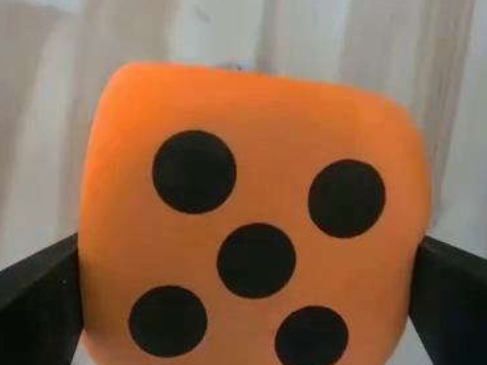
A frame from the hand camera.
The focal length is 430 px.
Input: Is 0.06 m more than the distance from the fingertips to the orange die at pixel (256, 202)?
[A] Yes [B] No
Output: [A]
